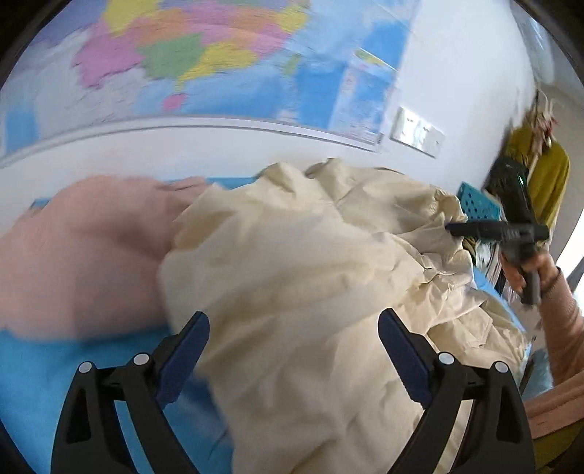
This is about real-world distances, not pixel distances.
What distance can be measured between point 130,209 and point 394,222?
0.425 m

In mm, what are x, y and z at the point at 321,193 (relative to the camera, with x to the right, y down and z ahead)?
(50, -104, 396)

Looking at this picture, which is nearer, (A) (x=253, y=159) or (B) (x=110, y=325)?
(B) (x=110, y=325)

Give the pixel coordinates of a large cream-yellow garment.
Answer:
(314,263)

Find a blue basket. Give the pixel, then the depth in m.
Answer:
[478,206], 0.690 m

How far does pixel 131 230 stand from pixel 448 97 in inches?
29.18

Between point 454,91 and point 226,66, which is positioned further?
point 454,91

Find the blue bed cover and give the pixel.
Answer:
(40, 368)

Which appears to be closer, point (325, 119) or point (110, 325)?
point (110, 325)

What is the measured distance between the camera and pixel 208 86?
0.801ft

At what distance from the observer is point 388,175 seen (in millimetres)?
429

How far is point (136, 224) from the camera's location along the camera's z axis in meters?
0.218

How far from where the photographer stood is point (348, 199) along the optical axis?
1.284 feet

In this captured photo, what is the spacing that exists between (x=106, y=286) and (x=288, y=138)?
1.150 feet

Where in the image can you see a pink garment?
(80,255)

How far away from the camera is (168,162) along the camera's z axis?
0.295 metres

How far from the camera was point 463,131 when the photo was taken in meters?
0.492

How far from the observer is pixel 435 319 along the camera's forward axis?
250 millimetres

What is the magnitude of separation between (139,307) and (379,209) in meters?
0.395

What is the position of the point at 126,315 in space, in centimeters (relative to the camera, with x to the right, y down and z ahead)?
(-15.5, 6.1, 15.8)

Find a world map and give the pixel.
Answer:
(204, 62)

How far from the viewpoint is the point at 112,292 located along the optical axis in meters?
0.163
